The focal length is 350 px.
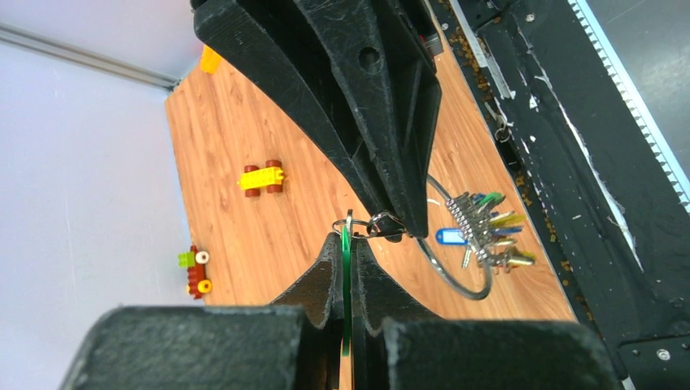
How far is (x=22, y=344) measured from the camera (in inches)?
22.20

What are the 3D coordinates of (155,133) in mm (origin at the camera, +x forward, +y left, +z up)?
(892, 501, 166)

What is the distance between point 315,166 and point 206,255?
14.26 inches

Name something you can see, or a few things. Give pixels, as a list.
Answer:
- green key [345, 284]
- keyring [476, 296]

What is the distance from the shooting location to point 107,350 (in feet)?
0.101

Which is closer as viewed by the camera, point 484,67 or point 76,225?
point 484,67

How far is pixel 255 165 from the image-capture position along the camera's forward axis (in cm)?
71.9

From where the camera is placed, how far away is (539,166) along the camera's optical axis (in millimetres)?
424

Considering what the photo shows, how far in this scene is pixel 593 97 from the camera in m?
0.391

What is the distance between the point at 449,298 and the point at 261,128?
481 millimetres

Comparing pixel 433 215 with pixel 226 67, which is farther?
pixel 226 67

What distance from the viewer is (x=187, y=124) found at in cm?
87.2

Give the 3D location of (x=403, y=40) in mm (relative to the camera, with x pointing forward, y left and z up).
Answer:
(142, -21, 64)

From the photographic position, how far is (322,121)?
141 mm

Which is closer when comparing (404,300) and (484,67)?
(404,300)

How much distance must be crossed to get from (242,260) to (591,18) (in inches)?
27.06

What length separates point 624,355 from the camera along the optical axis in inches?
14.36

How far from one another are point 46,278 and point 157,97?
20.47 inches
